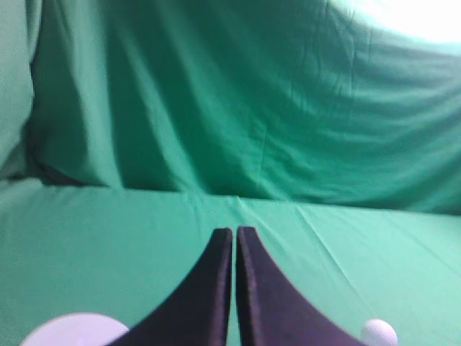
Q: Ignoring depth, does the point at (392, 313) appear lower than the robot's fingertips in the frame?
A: yes
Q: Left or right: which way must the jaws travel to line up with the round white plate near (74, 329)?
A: left
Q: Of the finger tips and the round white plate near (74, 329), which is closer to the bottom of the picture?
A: the round white plate near (74, 329)
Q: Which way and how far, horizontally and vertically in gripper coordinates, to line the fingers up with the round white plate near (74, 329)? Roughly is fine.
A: 16 centimetres to the left and 22 centimetres down
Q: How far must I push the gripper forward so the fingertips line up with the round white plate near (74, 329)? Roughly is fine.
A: 18 centimetres
